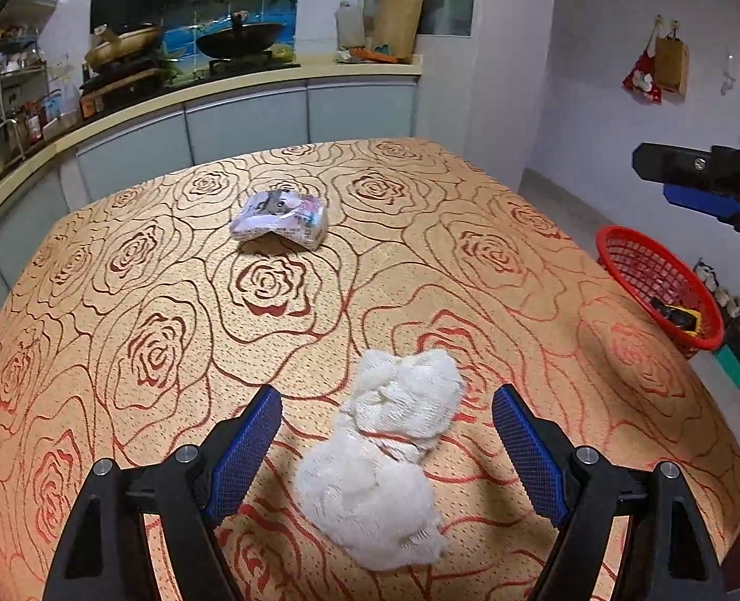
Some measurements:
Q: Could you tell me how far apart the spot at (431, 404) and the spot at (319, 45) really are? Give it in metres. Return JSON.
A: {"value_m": 1.577}
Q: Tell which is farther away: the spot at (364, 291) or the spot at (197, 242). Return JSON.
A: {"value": "spot at (197, 242)"}
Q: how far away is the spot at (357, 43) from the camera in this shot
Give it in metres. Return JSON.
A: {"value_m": 1.080}
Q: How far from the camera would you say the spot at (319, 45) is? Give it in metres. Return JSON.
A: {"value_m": 1.113}
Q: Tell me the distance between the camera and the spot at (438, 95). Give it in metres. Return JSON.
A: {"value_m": 0.859}
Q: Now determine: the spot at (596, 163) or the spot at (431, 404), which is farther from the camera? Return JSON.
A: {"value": "spot at (596, 163)"}
